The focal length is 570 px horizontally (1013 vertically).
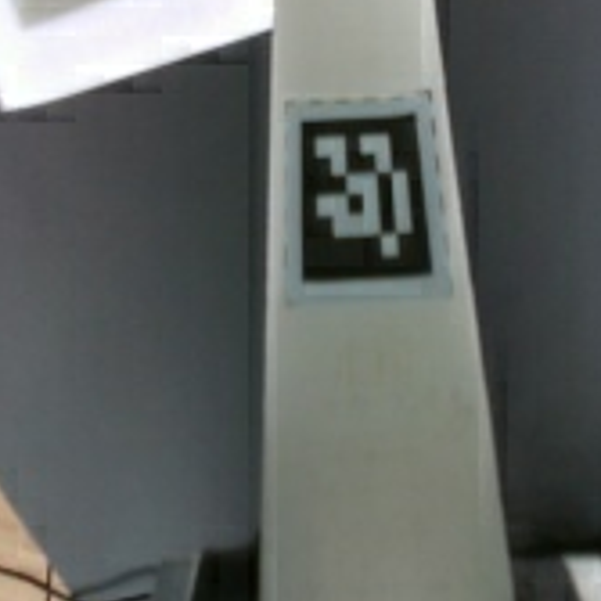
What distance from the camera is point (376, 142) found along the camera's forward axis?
9.1 cm

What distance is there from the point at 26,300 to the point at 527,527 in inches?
14.18

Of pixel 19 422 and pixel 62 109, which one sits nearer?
pixel 62 109

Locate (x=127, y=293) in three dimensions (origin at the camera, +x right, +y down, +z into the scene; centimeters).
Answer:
(-9.9, -0.2, 33.5)

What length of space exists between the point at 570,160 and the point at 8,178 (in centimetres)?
28.7

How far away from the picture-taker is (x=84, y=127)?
287 millimetres

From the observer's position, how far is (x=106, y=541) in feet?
1.485

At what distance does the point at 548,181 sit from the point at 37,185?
0.265m

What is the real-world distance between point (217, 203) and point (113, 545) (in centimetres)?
22.8

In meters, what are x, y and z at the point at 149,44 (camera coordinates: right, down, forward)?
(-0.059, -0.057, 0.228)

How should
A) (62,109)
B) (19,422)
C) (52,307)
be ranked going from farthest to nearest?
(19,422), (52,307), (62,109)

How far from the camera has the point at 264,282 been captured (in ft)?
1.079

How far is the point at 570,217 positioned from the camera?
0.299 meters

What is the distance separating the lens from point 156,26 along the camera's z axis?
0.737ft

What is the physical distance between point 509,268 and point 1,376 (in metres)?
0.311

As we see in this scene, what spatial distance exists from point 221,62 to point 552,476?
291 millimetres

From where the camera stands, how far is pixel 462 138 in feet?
0.918

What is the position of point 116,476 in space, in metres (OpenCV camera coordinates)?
(-0.129, 0.070, 0.414)

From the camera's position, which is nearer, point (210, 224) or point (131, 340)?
point (210, 224)

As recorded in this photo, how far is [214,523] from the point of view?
1.442 ft

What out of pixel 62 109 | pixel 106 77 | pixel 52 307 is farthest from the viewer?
pixel 52 307

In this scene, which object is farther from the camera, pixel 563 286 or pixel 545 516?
pixel 545 516

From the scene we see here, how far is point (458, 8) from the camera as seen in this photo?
0.821 ft
